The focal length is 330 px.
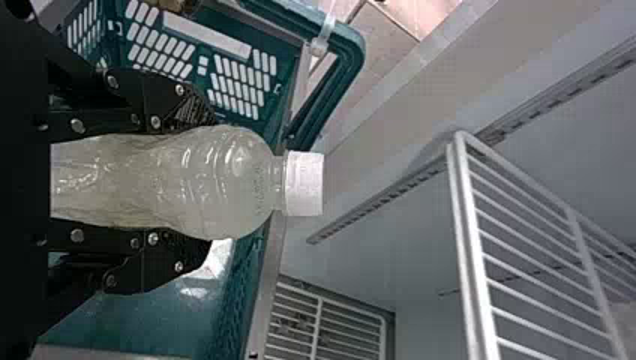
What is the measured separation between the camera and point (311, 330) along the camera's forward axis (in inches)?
24.20

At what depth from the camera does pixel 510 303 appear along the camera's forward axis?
0.491m

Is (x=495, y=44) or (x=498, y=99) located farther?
(x=498, y=99)

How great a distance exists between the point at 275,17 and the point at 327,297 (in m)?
0.588

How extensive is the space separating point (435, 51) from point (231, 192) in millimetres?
180

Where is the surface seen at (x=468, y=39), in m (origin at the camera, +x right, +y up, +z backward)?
(0.096, 0.092, -0.214)

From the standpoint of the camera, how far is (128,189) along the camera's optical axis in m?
0.136

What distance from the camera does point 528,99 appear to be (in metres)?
0.241

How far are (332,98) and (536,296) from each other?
46.8cm

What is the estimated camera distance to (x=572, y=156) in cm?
28.0

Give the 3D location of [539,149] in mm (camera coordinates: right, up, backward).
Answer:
(185, 25, -277)

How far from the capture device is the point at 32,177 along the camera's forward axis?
3.22 inches

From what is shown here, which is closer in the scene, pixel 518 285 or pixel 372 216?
pixel 372 216

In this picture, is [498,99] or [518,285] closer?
[498,99]

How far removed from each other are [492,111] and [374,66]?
870 millimetres

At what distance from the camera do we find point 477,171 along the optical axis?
0.928 feet

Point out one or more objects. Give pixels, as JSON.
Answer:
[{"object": "teal basket", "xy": [260, 17]}]

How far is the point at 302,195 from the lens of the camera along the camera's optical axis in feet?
0.494
